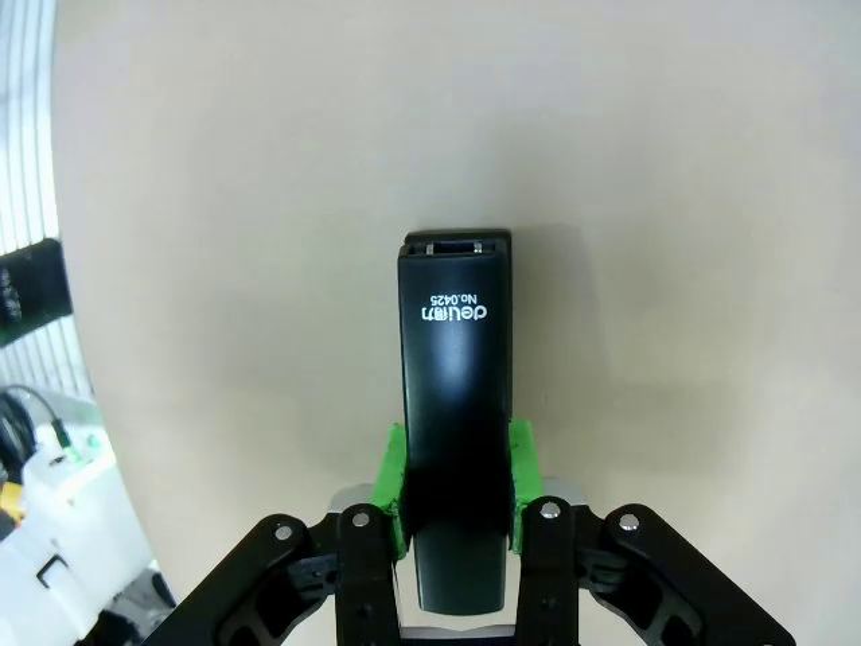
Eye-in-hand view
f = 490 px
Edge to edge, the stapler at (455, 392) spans 1.1 in.
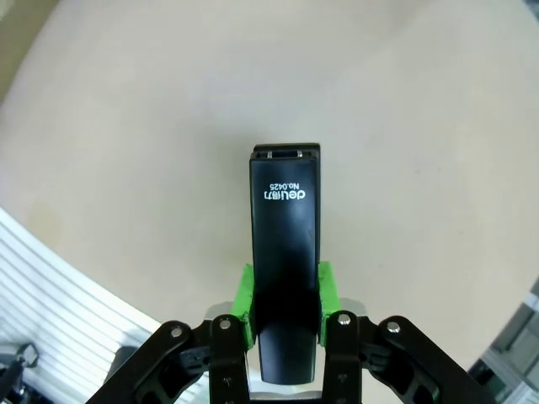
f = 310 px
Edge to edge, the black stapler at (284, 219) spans 1.1 in.
